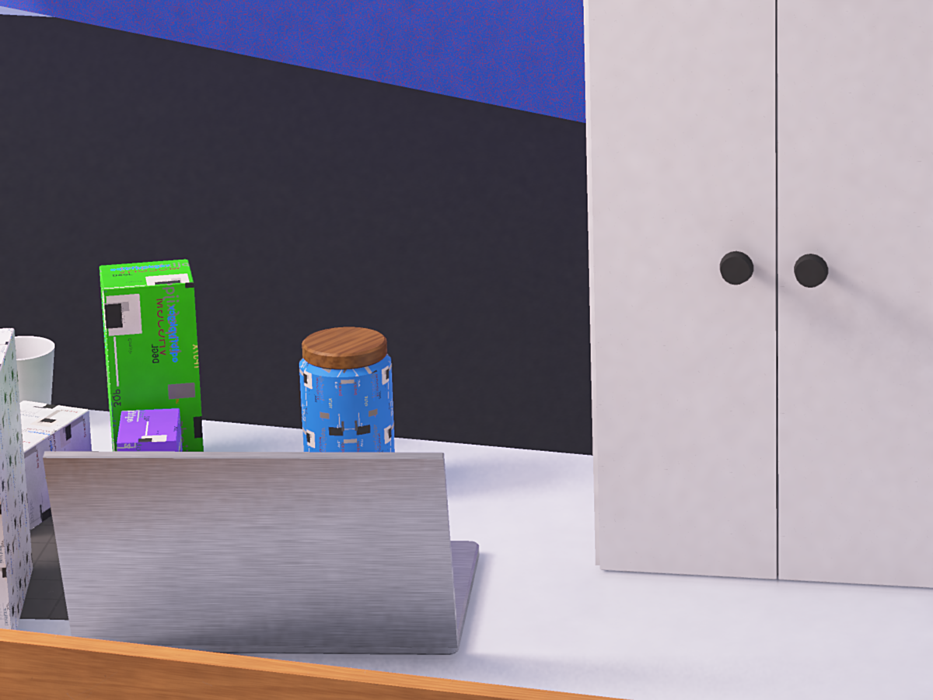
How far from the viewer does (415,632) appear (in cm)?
280.7

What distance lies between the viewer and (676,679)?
276.3 cm

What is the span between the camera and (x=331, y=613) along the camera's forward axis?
280.1 centimetres

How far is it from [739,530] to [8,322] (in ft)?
10.681

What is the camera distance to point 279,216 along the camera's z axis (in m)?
6.543

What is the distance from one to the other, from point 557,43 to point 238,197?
805 mm

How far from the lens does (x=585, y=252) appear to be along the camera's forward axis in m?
6.282

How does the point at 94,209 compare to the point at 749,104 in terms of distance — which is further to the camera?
the point at 94,209

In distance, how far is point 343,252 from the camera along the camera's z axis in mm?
6326

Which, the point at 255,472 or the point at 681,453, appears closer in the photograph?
the point at 255,472

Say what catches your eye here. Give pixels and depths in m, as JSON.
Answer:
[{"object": "jar", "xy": [347, 392], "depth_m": 3.080}, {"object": "box", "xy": [152, 344], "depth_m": 3.154}]

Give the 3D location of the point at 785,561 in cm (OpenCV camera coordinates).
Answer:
(26.5, 17.6, 292.9)

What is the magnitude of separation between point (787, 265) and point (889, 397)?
13.8 cm

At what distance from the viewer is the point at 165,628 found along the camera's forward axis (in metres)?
2.824

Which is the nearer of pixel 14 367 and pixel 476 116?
pixel 14 367

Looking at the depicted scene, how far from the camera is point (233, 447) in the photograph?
327.2cm

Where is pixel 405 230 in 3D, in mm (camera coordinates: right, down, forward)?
(-112, -218, 6437)

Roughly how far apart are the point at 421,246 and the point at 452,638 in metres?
3.560
